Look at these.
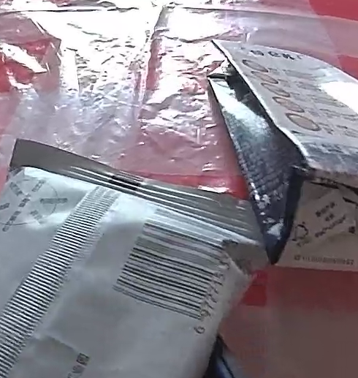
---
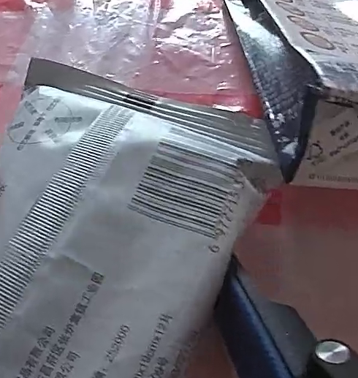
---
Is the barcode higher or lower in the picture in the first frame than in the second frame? Lower.
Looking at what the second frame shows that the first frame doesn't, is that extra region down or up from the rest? Down.
